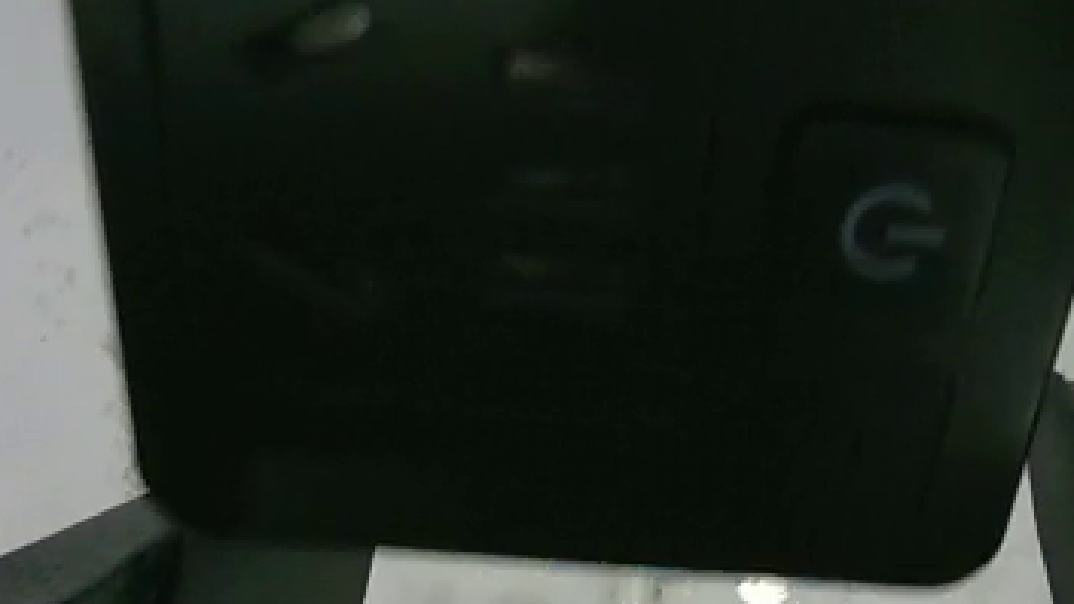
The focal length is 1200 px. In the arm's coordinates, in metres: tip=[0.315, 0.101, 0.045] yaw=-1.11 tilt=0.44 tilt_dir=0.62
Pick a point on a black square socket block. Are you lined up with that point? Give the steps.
Black square socket block: at (611, 77)
Spot straight below the gripper: (720, 297)
Error right in the picture ≈ 0.001 m
Error up in the picture ≈ 0.062 m
Picture right, in the arm's axes = (cos(yaw), sin(yaw)) = (cos(-1.11), sin(-1.11)) = (0.445, -0.896)
Picture up, in the arm's axes = (-sin(yaw), cos(yaw)) = (0.896, 0.445)
Move = error right × picture right + error up × picture up = 0.001 × (0.445, -0.896) + 0.062 × (0.896, 0.445) = (0.056, 0.027) m
Target = tip + move = (0.315, 0.101) + (0.056, 0.027) = (0.371, 0.128) m
Distance to move = √(0.056² + 0.027²) = 0.062 m
Lined up (within 0.02 m)? 0.062 ≥ 0.02, so no
